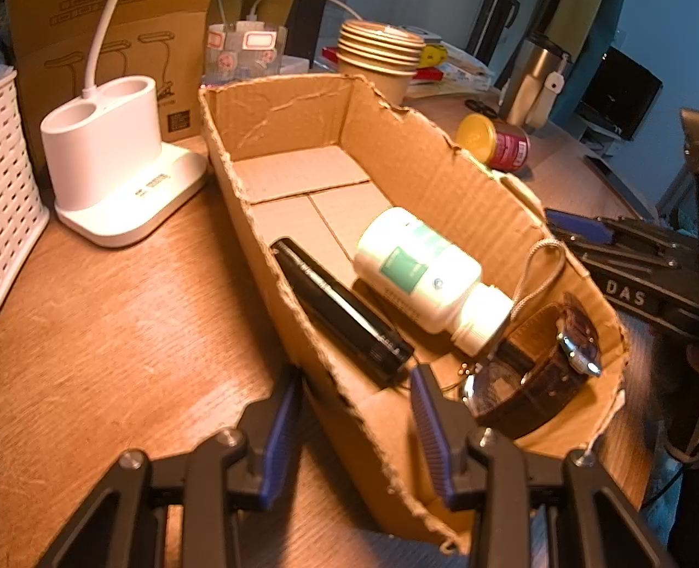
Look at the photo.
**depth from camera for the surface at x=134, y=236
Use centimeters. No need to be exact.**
17

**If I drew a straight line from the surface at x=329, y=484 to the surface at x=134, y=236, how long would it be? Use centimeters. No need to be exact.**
17

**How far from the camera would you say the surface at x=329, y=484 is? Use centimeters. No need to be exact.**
12

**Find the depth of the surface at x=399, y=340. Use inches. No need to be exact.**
6

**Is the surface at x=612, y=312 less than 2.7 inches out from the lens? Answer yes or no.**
No.

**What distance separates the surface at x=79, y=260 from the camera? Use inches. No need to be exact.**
6

